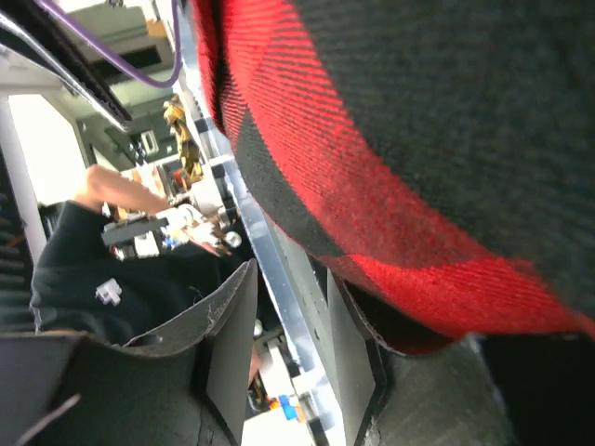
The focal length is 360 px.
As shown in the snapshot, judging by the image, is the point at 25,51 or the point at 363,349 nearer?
the point at 363,349

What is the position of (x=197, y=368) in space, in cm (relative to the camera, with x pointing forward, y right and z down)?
(6.0, -1.6, 2.4)

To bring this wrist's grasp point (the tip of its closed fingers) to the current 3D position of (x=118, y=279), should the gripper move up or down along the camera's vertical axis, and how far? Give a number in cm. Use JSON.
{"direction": "down", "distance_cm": 11.6}

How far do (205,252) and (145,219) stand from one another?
18.6 centimetres

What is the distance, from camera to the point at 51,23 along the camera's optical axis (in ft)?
0.349

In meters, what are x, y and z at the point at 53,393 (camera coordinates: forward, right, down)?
(0.031, -0.021, 0.015)

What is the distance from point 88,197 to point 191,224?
10.43 inches

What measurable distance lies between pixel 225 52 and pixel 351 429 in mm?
91

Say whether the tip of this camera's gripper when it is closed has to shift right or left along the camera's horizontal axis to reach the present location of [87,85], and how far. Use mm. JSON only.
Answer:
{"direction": "left", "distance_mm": 66}

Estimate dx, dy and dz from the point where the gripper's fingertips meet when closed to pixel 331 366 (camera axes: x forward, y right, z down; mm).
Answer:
(130, 29, 89)

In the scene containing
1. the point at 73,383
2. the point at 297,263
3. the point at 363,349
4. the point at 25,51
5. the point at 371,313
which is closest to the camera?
the point at 73,383

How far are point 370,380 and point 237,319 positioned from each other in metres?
0.046

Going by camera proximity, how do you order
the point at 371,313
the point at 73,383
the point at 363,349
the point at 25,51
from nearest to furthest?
1. the point at 73,383
2. the point at 363,349
3. the point at 371,313
4. the point at 25,51

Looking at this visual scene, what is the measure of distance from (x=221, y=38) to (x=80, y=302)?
36.44 inches

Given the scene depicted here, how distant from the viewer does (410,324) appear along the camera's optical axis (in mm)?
87

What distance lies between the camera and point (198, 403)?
0.061m

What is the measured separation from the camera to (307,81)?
5.9 centimetres

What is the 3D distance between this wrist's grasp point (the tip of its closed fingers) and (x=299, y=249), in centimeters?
9.3

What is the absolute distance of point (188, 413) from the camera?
5.9 centimetres

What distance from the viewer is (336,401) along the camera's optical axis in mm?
341

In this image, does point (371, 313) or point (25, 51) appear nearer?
point (371, 313)

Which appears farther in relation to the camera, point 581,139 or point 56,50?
point 56,50

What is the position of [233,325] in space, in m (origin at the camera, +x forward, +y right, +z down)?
(0.093, -0.016, 0.026)

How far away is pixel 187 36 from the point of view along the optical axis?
16.53 inches

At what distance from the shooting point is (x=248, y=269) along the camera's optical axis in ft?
0.451

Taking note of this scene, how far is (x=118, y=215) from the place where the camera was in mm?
972

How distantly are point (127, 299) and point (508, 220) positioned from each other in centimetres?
94.5
